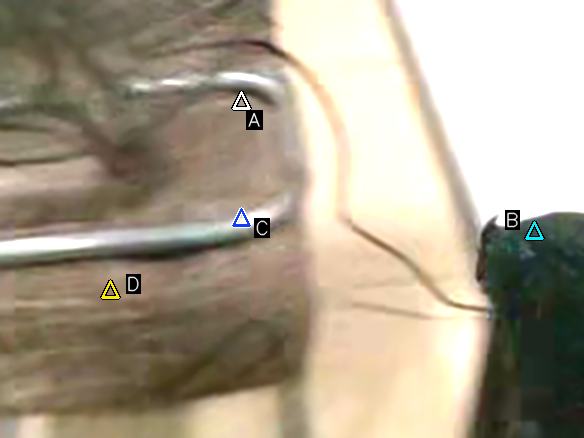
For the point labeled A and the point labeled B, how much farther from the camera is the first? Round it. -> 65 cm
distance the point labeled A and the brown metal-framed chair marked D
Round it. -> 23 cm
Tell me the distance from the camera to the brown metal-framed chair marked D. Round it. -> 60 cm
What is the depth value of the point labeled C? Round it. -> 63 cm
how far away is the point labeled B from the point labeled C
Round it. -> 53 cm
